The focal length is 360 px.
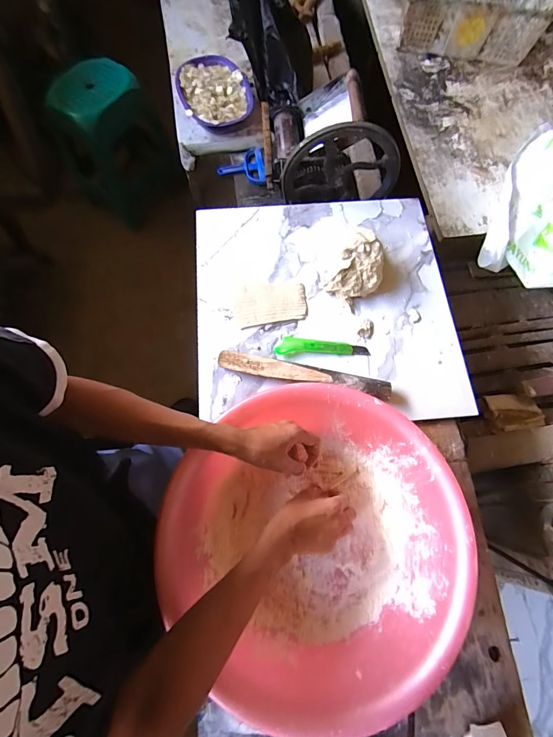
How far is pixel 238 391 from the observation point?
64.7cm

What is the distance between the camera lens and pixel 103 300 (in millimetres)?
1916

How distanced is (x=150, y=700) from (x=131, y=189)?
1.783m

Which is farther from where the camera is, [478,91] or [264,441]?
[478,91]

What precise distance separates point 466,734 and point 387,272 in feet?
2.469

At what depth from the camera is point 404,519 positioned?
0.576 m

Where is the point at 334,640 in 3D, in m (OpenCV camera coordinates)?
(0.084, 0.394, 0.521)

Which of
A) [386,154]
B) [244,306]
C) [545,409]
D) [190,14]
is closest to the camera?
[244,306]

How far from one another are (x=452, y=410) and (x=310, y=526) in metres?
0.331

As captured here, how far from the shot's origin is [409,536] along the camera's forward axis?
56.3 cm

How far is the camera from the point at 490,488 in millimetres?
1012

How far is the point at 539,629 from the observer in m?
1.256

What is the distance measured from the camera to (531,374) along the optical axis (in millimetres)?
1066

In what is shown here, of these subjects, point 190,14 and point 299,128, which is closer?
point 299,128

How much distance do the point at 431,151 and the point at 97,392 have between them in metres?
1.228

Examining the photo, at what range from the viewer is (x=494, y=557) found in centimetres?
102.1

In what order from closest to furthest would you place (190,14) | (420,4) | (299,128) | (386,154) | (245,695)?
(245,695) < (386,154) < (299,128) < (420,4) < (190,14)

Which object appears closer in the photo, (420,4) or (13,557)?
(13,557)

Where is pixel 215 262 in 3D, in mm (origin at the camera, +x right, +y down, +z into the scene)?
(-126, -220, 743)

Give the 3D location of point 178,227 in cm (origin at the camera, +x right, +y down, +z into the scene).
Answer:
(-46.9, -67.5, 171.8)

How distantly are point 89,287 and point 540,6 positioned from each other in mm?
2109

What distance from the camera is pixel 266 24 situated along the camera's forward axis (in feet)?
3.399

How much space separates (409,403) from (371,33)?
4.841ft
